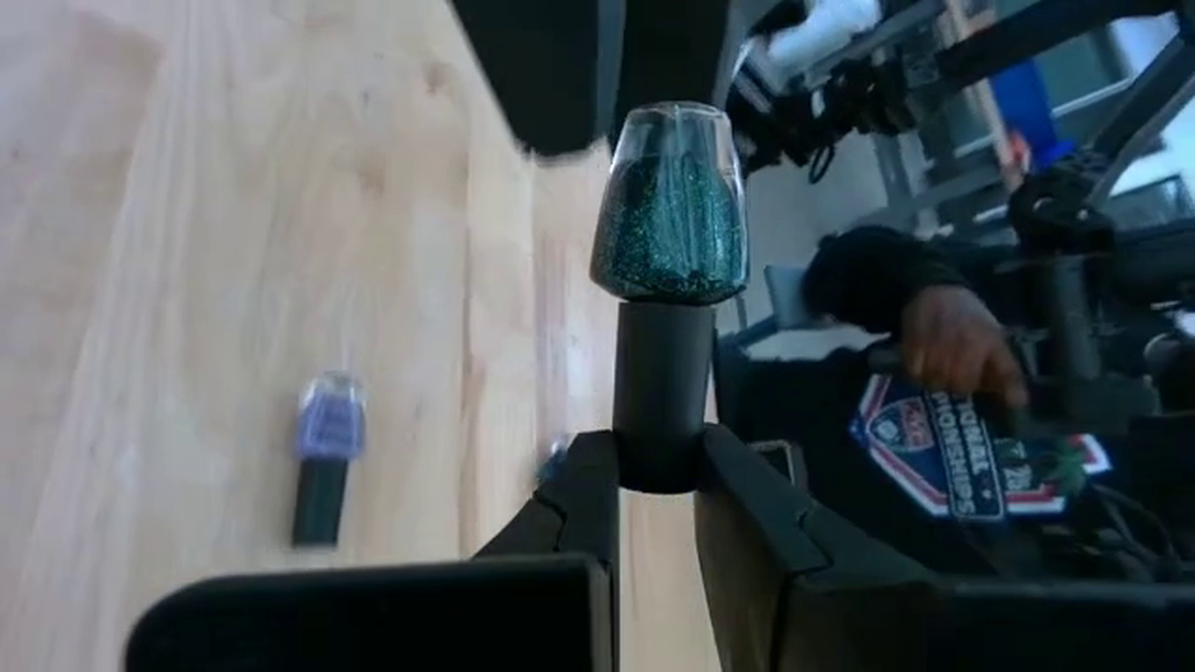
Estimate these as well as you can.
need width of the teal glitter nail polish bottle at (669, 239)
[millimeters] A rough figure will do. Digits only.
22

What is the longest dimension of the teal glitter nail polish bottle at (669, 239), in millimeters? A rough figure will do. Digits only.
31

